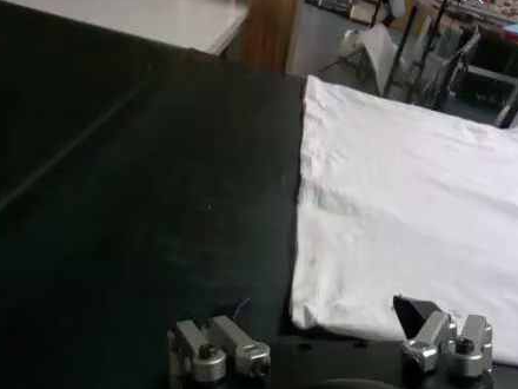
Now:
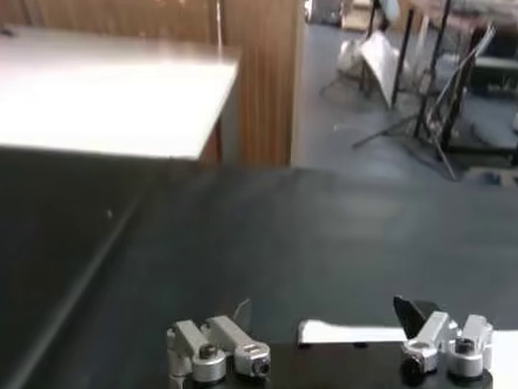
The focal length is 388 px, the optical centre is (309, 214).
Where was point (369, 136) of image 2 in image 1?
hidden
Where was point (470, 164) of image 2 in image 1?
hidden
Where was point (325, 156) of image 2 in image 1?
hidden
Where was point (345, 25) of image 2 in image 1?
[353, 16]
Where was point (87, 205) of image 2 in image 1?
[133, 60]
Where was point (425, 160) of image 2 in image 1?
hidden
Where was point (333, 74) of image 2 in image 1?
[333, 58]
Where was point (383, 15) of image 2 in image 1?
[388, 10]
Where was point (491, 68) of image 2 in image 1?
[480, 78]
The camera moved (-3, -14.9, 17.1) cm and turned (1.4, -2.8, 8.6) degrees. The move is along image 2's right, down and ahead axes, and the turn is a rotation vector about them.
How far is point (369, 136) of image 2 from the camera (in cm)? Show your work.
Match in image 1: hidden, so can't triangulate
Depth by eye ≈ 251.1 cm
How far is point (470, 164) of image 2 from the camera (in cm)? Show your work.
Match in image 1: hidden, so can't triangulate
Depth by eye ≈ 224.4 cm
